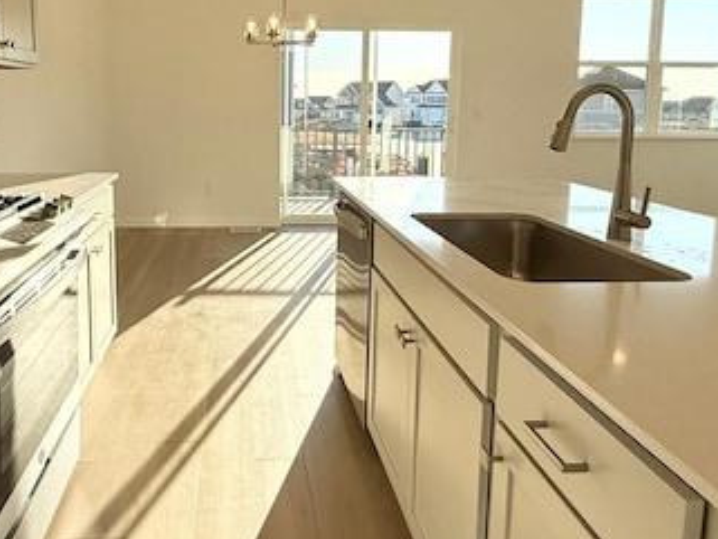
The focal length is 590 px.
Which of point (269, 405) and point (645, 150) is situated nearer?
point (269, 405)

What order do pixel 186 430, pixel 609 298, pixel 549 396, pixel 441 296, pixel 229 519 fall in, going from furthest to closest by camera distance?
pixel 186 430 → pixel 229 519 → pixel 441 296 → pixel 609 298 → pixel 549 396

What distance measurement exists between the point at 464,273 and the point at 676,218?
1078 mm

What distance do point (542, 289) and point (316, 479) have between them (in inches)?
49.0

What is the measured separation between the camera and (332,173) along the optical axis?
5854mm

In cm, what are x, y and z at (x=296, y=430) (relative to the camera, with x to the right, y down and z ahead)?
(-26, 59, 239)

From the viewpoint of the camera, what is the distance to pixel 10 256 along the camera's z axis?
48.6 inches

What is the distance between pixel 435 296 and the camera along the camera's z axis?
4.81ft

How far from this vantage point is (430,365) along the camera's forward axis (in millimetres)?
1524

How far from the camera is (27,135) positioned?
3.09m

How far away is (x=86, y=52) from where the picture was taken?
419cm

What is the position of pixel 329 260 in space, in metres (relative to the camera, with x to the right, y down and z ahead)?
(-0.26, -0.10, 4.68)

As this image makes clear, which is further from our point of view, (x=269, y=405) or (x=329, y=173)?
(x=329, y=173)

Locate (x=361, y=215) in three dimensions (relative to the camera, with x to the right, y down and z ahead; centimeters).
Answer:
(-1, -21, 221)

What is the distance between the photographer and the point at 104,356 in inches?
106

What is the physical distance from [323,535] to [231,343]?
1.35m

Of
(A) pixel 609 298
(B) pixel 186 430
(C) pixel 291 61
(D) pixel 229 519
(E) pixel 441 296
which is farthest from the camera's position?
(C) pixel 291 61

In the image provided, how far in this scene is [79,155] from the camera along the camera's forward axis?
164 inches

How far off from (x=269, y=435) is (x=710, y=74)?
613 centimetres

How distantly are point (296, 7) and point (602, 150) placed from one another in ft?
11.1

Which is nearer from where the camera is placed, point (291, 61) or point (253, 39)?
point (253, 39)

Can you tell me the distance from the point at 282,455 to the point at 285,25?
3.84 meters

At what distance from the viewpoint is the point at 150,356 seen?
2.85 meters
